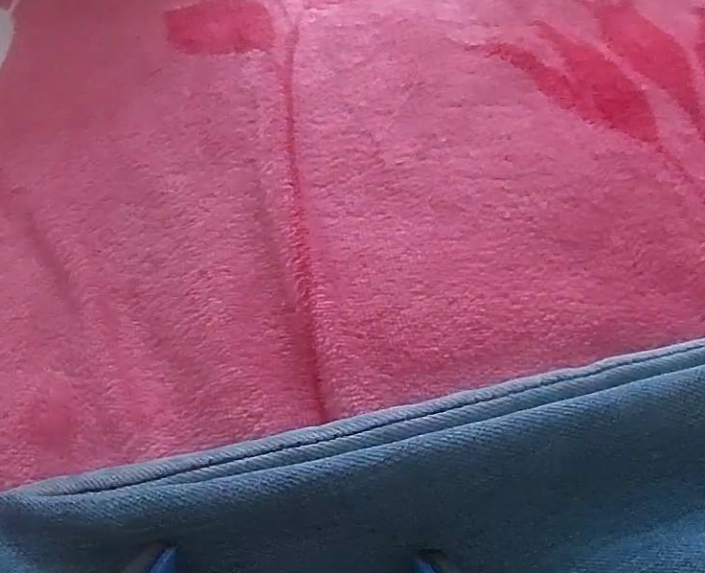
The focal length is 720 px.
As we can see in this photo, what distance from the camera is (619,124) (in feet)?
0.795

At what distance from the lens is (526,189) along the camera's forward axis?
22.3 centimetres

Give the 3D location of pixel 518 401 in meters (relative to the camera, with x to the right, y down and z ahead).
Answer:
(0.033, 0.022, 0.139)

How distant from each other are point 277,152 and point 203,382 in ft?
0.284

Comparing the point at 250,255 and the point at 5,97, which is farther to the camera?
the point at 5,97

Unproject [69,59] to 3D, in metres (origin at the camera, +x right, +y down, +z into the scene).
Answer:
(-0.116, -0.100, 0.278)

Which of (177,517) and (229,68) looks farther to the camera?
(229,68)

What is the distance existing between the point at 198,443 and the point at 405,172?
108 millimetres

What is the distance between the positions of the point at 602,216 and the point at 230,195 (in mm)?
117

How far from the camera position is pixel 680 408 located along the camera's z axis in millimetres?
142

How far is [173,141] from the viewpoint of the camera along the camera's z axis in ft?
0.793

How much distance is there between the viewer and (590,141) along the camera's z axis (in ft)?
0.777

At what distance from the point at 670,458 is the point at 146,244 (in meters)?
0.159

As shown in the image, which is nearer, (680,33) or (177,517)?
(177,517)

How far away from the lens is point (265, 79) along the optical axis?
259 millimetres

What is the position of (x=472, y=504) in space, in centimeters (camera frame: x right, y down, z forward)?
(2.4, 4.2, 13.5)

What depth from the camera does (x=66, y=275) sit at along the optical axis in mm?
210

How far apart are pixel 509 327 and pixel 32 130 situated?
0.189 meters

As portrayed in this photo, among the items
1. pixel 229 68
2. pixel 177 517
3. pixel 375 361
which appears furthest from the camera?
pixel 229 68

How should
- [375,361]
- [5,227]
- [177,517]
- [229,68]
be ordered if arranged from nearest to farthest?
[177,517]
[375,361]
[5,227]
[229,68]

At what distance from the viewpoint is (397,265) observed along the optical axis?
0.677 feet

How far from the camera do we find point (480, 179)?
0.226 meters

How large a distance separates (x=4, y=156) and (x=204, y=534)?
183 millimetres
